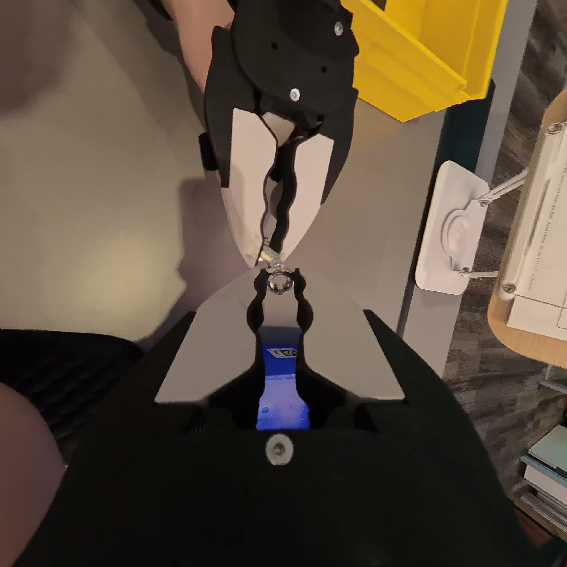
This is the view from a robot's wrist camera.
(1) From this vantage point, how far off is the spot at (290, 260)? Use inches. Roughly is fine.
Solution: about 12 inches
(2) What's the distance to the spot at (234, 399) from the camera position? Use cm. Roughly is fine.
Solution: about 7 centimetres
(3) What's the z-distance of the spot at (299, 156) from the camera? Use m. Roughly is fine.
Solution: about 0.15 metres
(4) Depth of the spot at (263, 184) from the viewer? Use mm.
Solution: about 146 millimetres
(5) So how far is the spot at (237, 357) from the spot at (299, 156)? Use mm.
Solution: about 127 millimetres
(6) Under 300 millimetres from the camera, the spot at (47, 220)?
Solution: yes
